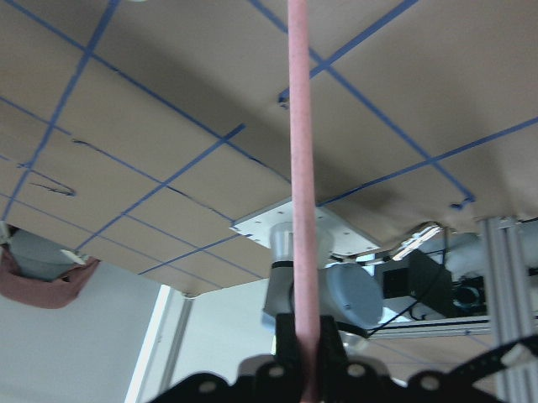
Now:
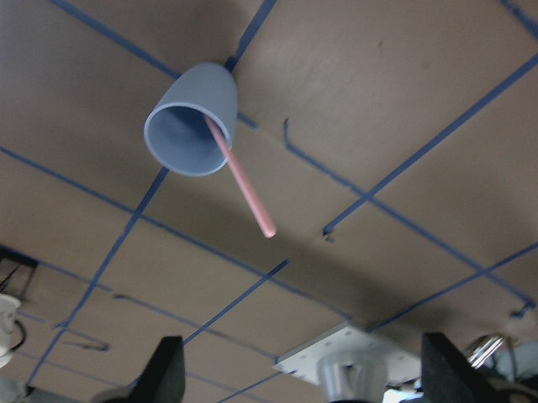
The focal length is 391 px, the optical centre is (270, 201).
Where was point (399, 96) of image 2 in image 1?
out of view
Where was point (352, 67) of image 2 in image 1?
out of view
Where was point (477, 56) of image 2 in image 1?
out of view
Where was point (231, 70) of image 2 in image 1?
out of view
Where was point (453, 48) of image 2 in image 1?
out of view
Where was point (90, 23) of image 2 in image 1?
out of view
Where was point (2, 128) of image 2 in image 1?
out of view
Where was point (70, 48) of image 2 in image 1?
out of view
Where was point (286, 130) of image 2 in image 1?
out of view
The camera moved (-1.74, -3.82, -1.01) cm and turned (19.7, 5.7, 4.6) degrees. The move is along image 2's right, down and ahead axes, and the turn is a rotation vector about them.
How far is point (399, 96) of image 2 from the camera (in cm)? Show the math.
Same point in image 1: out of view, so can't triangulate
Estimated depth ≈ 41.3 cm
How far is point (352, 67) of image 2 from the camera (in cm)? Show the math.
Same point in image 1: out of view, so can't triangulate
Estimated depth ≈ 39.6 cm
